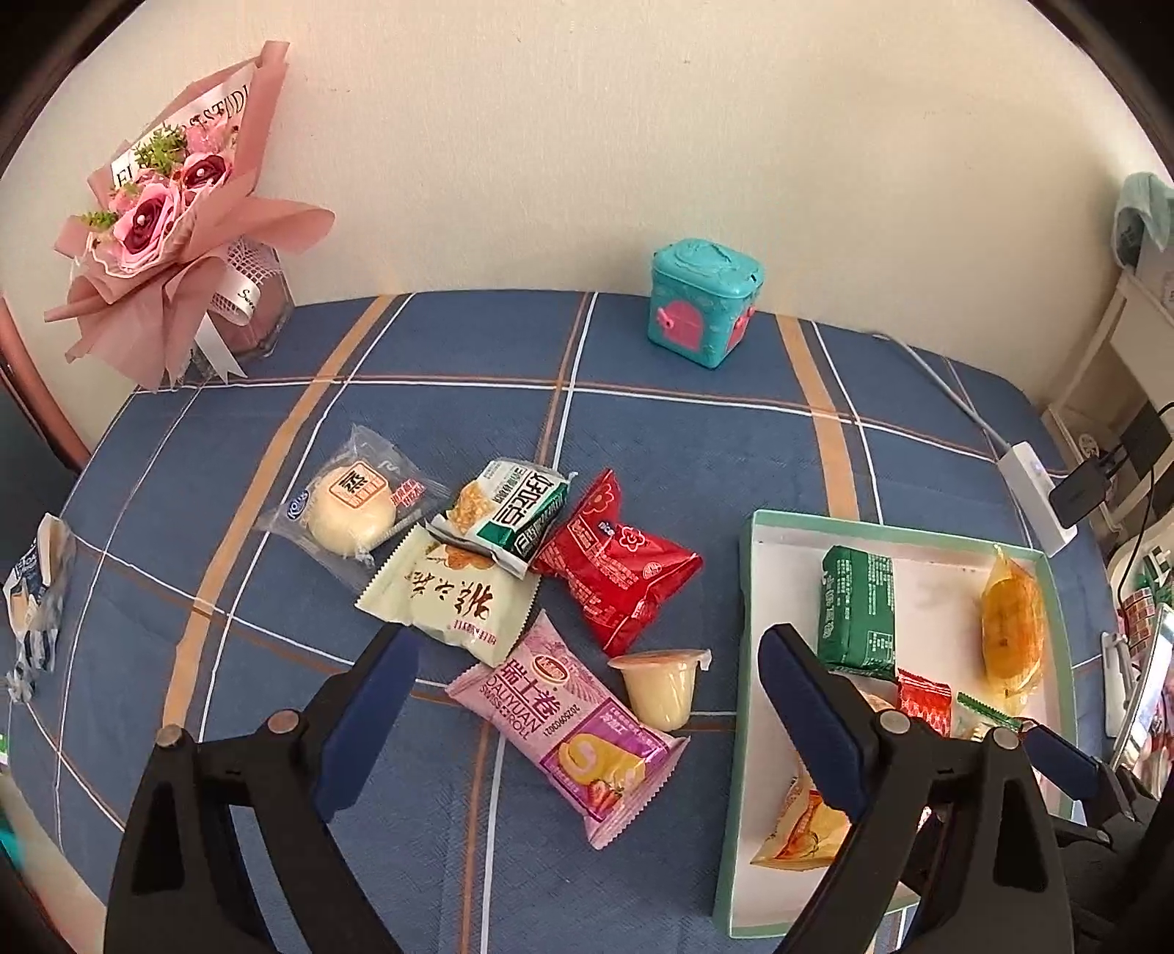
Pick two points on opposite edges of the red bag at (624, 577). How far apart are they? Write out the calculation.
Real size ~ 6.6 cm
Edge pixels: (566, 521), (658, 610)
Size in pixels = sqrt((658 - 566)**2 + (610 - 521)**2) = 128 px
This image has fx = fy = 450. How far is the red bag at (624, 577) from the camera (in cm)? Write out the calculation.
Distance = focal length * real size / size in pixels = 450 * 6.6 / 128 = 23.2 cm
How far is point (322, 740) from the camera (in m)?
0.06
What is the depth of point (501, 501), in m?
0.25
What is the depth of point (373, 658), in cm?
8.7
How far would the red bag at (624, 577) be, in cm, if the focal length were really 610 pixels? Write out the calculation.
Distance = focal length * real size / size in pixels = 610 * 6.6 / 128 = 31.5 cm
